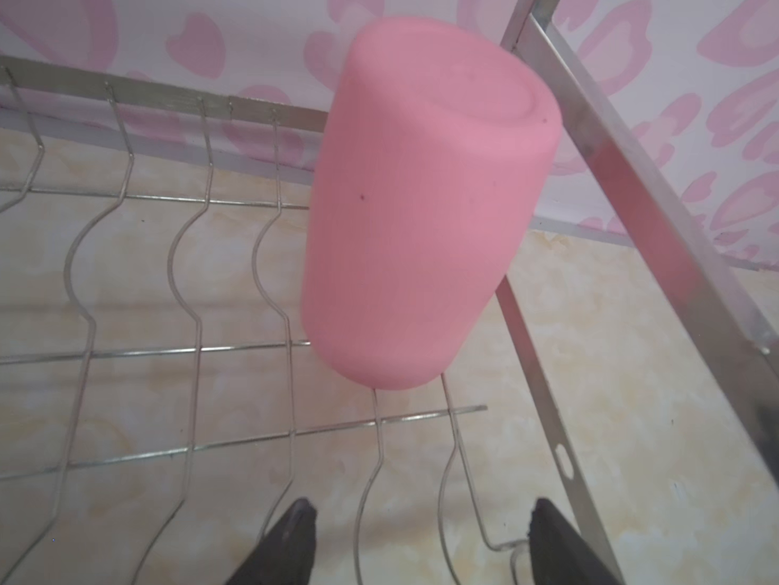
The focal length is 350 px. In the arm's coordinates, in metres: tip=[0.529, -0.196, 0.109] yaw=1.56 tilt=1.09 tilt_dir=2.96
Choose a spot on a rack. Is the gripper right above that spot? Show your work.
Rack: pixel (769, 371)
Going straight down, the gripper lands at: (352, 548)
Error right in the image ~ 0.063 m
Error up in the image ~ 0.024 m
Image right, in the arm's axes = (cos(yaw), sin(yaw)) = (cos(1.56), sin(1.56)) = (0.011, 1.000)
Image up, in the arm's axes = (-sin(yaw), cos(yaw)) = (-1.000, 0.011)
Move = error right * image right + error up * image up = 0.063 * (0.011, 1.000) + 0.024 * (-1.000, 0.011) = (-0.023, 0.063) m
New position = tip + move = (0.529, -0.196) + (-0.023, 0.063) = (0.506, -0.133) m
Length of the move = sqrt((-0.023)**2 + 0.063**2) = 0.067 m
Lined up (within 0.02 m)? 0.067 >= 0.02, so no
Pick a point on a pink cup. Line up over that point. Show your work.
Pink cup: pixel (441, 133)
Going straight down, the gripper lands at: (352, 548)
Error right in the image ~ -0.014 m (measured parallel to the ground, though from here the point appears right of the landing spot)
Error up in the image ~ 0.067 m
Image right, in the arm's axes = (cos(yaw), sin(yaw)) = (cos(1.56), sin(1.56)) = (0.011, 1.000)
Image up, in the arm's axes = (-sin(yaw), cos(yaw)) = (-1.000, 0.011)
Move = error right * image right + error up * image up = -0.014 * (0.011, 1.000) + 0.067 * (-1.000, 0.011) = (-0.067, -0.013) m
New position = tip + move = (0.529, -0.196) + (-0.067, -0.013) = (0.462, -0.209) m
Length of the move = sqrt((-0.067)**2 + (-0.013)**2) = 0.068 m
Lined up before moving (within 0.02 m)? 0.068 >= 0.02, so no
